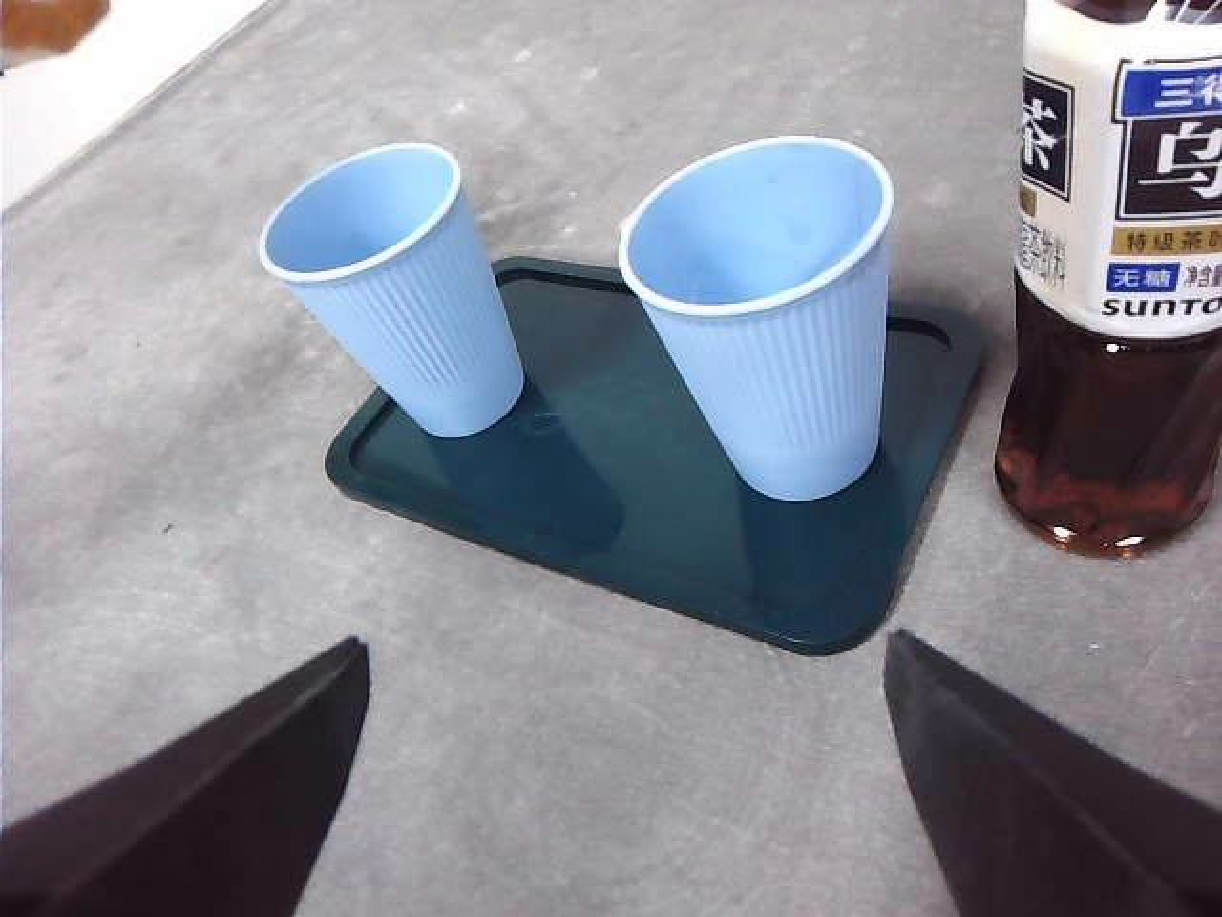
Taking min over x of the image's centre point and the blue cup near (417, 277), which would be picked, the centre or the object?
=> the object
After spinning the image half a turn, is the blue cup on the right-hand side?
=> yes
